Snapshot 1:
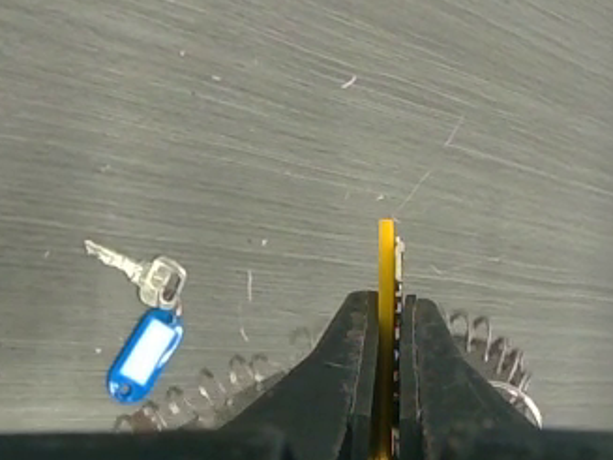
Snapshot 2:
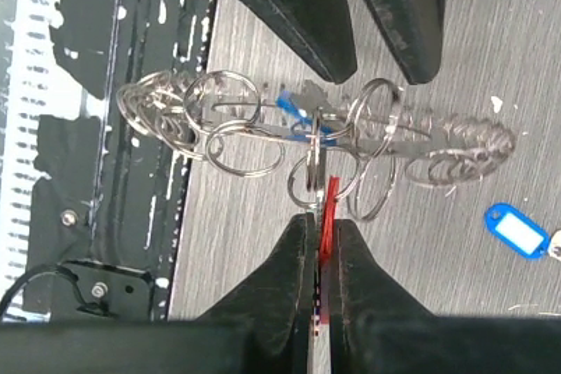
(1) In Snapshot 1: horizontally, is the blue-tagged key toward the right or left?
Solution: left
